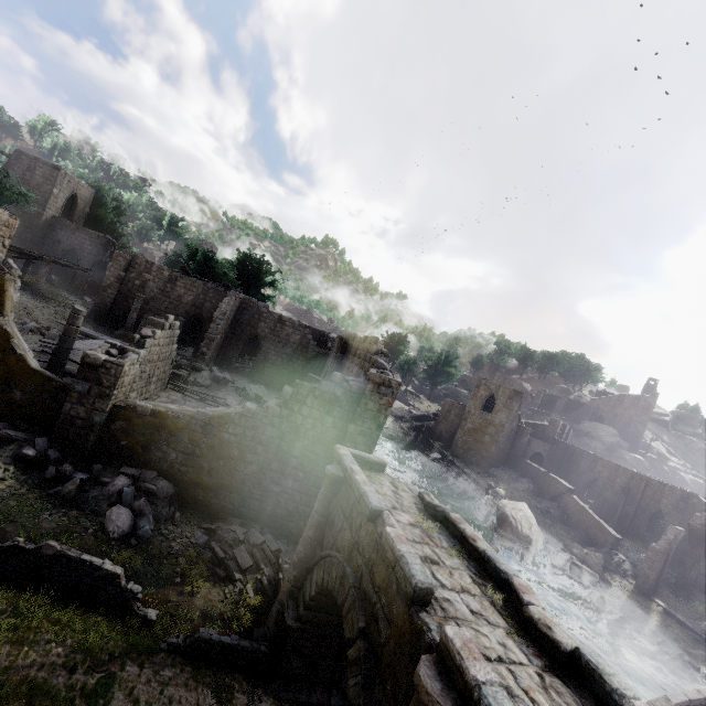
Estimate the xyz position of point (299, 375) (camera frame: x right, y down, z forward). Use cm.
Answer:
(-506, 214, 3338)

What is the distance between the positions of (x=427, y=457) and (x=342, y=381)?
3700 cm

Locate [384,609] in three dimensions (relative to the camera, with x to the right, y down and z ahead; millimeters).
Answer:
(493, 4019, 5531)

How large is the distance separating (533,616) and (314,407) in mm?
9785

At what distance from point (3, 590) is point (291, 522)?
8.51m

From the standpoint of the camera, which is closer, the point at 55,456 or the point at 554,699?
the point at 554,699

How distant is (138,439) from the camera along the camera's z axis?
1288 centimetres

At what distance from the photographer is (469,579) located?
6262mm

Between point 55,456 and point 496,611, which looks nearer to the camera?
point 496,611

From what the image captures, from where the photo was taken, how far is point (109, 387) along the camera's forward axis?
12.3 m

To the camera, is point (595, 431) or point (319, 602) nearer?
point (319, 602)

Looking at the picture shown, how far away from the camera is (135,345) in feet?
47.4

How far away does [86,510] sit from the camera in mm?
10742

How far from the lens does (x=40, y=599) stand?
749 centimetres

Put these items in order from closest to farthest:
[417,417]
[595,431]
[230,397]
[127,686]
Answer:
1. [127,686]
2. [230,397]
3. [417,417]
4. [595,431]

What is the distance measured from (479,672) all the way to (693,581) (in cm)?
3933

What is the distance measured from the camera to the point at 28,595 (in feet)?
23.9

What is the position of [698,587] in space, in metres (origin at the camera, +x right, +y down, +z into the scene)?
(28.66, 19.42, 29.25)

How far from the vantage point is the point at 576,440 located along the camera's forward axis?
7038 centimetres

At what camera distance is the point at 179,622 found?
351 inches

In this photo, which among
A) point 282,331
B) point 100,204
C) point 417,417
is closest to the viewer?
point 282,331

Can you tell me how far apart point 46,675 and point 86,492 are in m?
5.72

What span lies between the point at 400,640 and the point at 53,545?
8.05 metres
